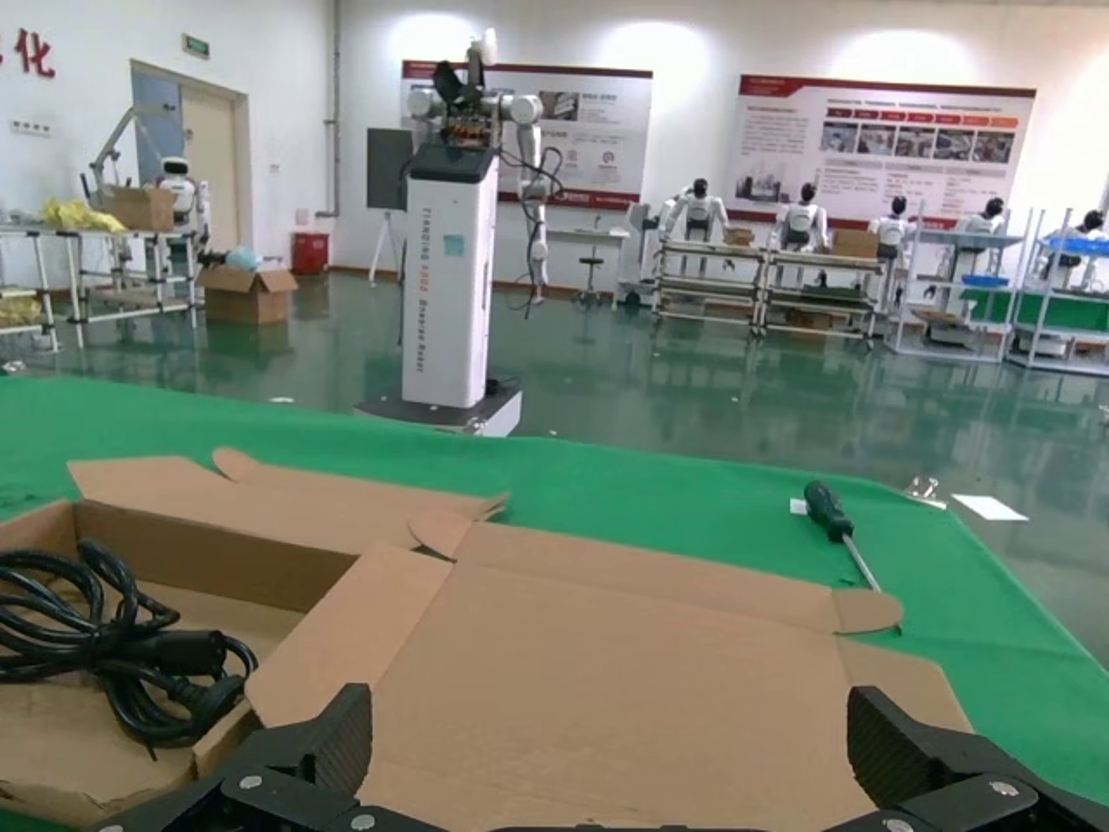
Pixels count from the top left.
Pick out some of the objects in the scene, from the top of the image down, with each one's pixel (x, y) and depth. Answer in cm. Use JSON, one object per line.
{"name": "red and white poster", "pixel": [598, 120], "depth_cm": 652.6}
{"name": "white humanoid robot", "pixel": [463, 132], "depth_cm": 255.7}
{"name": "red and white poster", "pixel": [863, 146], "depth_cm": 623.4}
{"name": "brown cardboard carton", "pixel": [136, 208], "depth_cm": 455.7}
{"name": "white humanoid robot", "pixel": [702, 212], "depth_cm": 632.7}
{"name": "white humanoid robot", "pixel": [801, 226], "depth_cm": 623.4}
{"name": "brown cardboard carton", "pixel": [846, 241], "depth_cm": 613.7}
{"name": "red bin", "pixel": [311, 250], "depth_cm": 677.8}
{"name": "metal rack", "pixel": [669, 286], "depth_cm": 641.7}
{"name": "brown cardboard carton", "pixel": [231, 293], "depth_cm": 518.6}
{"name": "metal rack", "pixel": [836, 302], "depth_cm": 613.0}
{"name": "metal rack", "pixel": [47, 326], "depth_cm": 403.3}
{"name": "metal rack", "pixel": [988, 340], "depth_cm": 591.5}
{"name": "screwdriver", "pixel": [825, 508], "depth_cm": 66.1}
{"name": "white paper", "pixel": [990, 508], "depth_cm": 290.8}
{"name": "open cardboard box", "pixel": [517, 676], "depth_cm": 33.5}
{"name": "black coiled cable", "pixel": [165, 687], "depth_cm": 34.5}

